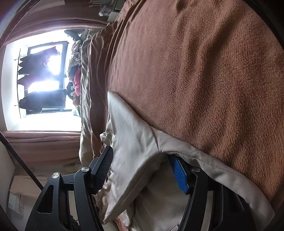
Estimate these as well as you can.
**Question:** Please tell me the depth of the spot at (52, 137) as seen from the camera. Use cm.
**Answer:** Seen from the camera, the spot at (52, 137) lies at a depth of 112.5 centimetres.

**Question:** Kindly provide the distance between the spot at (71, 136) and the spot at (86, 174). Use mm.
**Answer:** The real-world distance between the spot at (71, 136) and the spot at (86, 174) is approximately 1503 millimetres.

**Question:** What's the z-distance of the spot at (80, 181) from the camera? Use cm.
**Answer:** In camera coordinates, the spot at (80, 181) has a depth of 6.0 centimetres.

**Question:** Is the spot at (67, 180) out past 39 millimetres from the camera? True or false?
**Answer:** True.

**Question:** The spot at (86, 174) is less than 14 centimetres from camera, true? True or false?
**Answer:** True.

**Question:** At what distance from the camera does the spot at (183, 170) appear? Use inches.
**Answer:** From the lens, the spot at (183, 170) is about 3.0 inches away.

